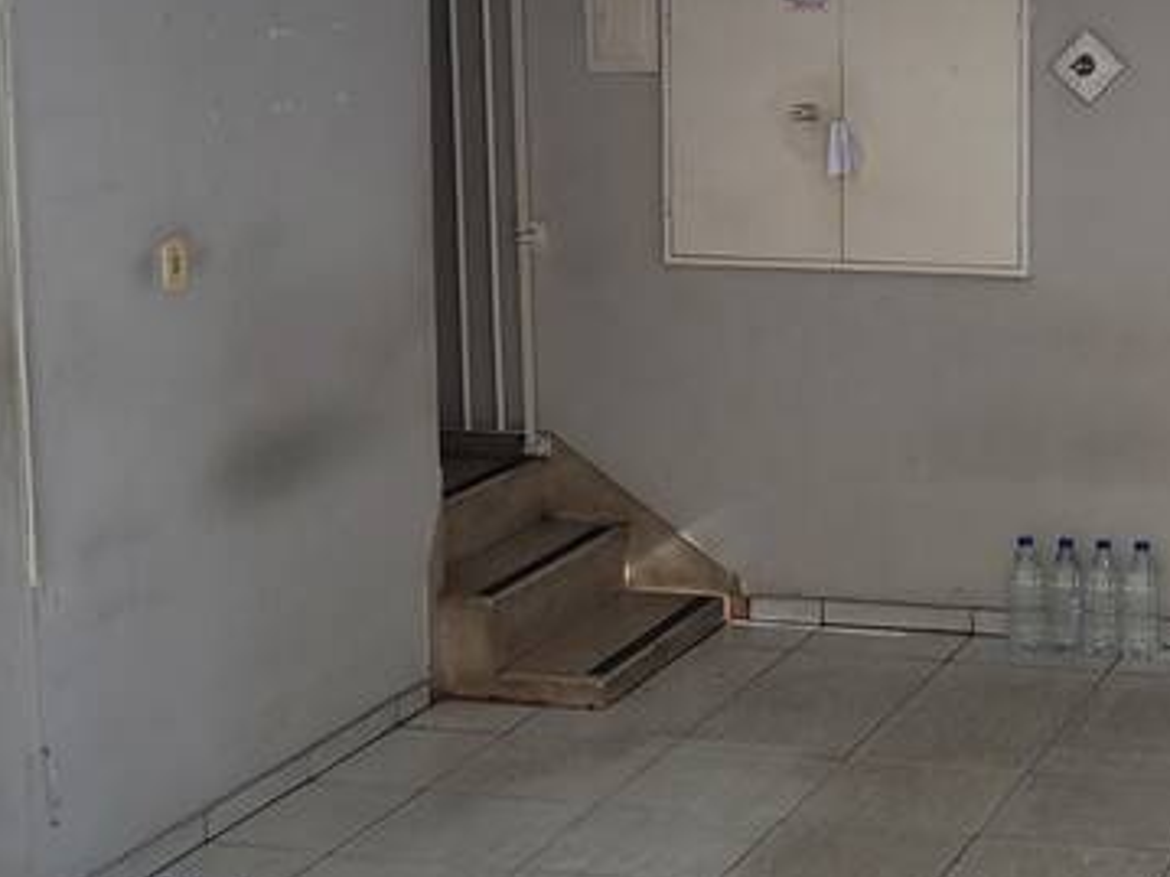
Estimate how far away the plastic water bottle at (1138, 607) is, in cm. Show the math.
Endpoints: (1141, 538), (1141, 661)
Real size ≈ 34.0 cm
Apparent size = 661 − 538 = 123 px
Focal length ≈ 2640 px
Distance = focal length × real size ÷ apparent size = 2640 × 34.0 ÷ 123 = 729.8 cm
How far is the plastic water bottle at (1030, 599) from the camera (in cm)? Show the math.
Endpoints: (1028, 534), (1028, 651)
Real size ≈ 32.7 cm
Apparent size = 651 − 534 = 117 px
Distance = focal length × real size ÷ apparent size = 2640 × 32.7 ÷ 117 = 737.8 cm
